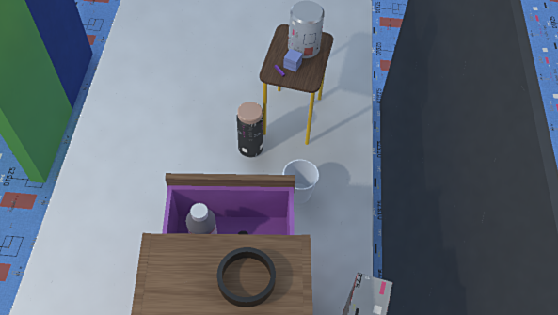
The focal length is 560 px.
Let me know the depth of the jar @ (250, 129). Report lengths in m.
approx. 1.3 m
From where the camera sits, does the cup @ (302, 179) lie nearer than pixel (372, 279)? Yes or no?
no
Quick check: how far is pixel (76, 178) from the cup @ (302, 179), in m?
approx. 0.5 m
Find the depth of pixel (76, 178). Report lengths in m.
approx. 1.3 m
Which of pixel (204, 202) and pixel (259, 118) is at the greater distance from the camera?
pixel (259, 118)
